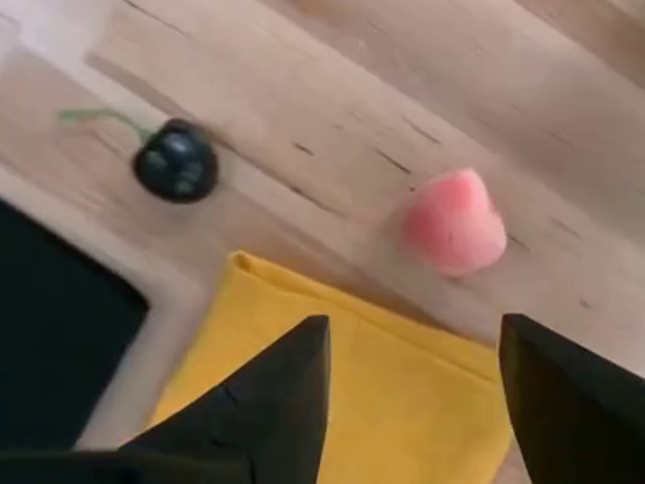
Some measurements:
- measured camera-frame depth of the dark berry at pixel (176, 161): 17cm
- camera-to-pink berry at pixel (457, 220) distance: 16cm
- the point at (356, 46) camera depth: 18cm
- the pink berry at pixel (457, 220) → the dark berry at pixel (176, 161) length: 9cm
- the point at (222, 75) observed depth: 18cm
